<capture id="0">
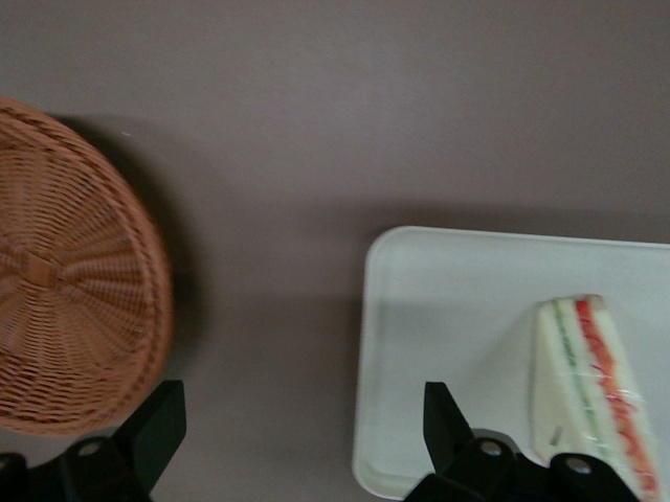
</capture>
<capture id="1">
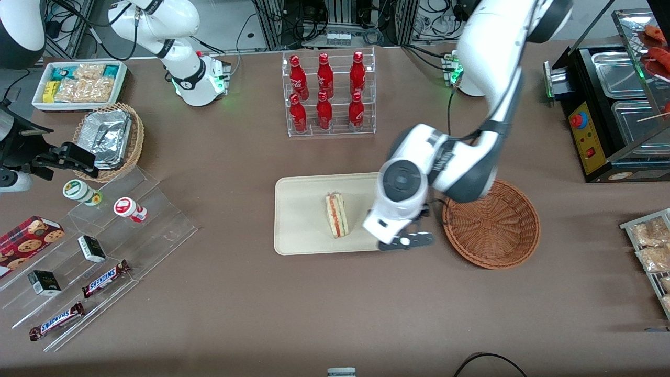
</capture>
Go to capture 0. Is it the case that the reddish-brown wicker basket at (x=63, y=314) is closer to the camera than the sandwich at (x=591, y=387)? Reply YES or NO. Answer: NO.
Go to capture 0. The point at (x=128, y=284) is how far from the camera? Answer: 36.2 cm.
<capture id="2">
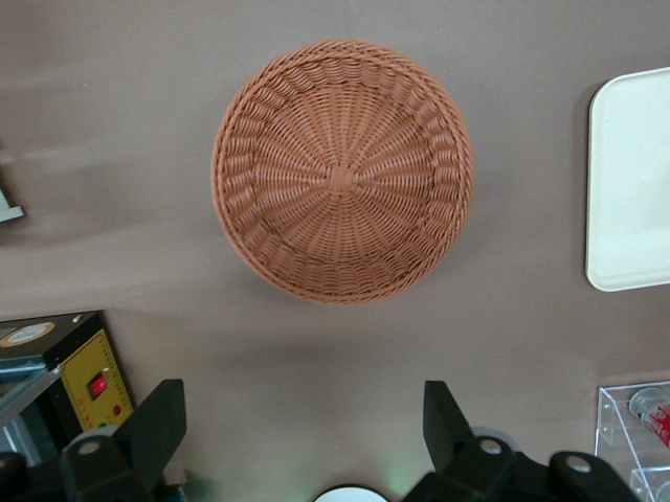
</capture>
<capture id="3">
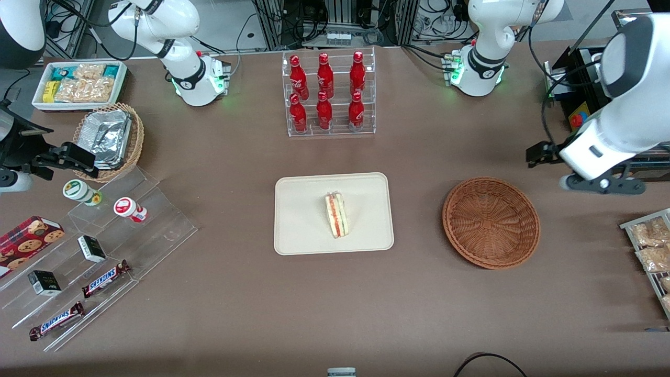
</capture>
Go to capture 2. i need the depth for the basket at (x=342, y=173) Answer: 49.0 cm.
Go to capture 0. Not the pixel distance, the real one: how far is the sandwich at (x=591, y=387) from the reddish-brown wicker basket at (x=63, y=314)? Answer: 44.9 cm.
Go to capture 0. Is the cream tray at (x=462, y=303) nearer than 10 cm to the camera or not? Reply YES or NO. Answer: NO.
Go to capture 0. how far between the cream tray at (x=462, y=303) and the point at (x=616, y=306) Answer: 12.1 cm.
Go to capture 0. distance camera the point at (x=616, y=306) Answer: 32.3 cm.
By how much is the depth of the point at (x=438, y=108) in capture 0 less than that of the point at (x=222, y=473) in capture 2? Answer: 35.9 cm.
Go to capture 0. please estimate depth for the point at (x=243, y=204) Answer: 34.4 cm.
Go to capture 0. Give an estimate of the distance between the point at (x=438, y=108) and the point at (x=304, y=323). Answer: 21.1 cm.
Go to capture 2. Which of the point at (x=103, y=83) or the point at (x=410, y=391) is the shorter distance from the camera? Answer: The point at (x=103, y=83).
